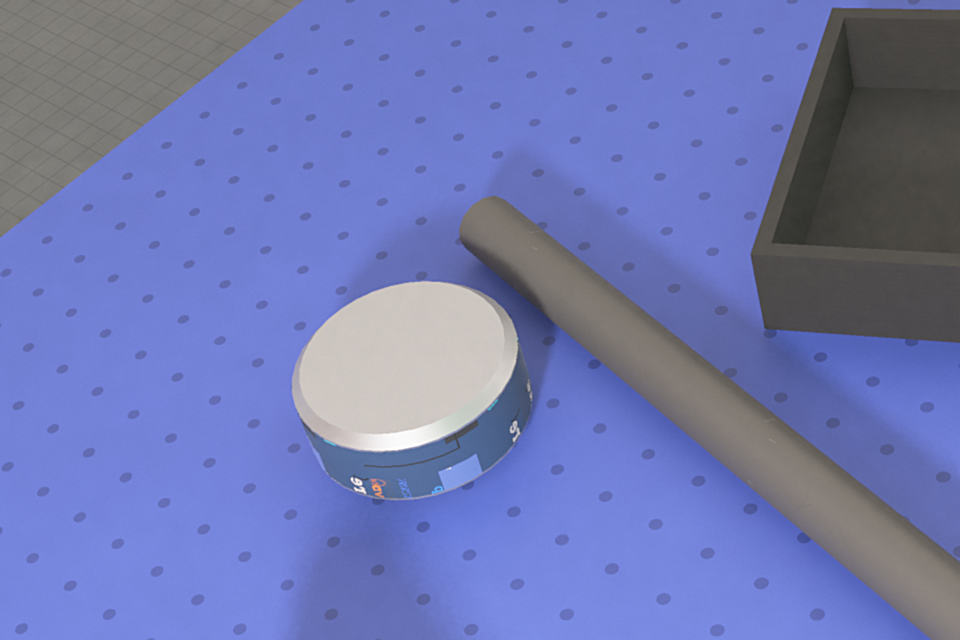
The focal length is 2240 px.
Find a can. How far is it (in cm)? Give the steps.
Pixel: (413, 390)
Edge pixels: (304, 426), (522, 354)
Size in pixels = √((522 - 304)² + (426 - 354)²) = 230 px
True size ≈ 8.3 cm
Depth = focal length × true size / size in pixels = 2240 × 8.3 / 230 = 80.8 cm
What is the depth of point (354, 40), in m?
1.023
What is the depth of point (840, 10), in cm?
89.6
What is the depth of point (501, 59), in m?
0.988
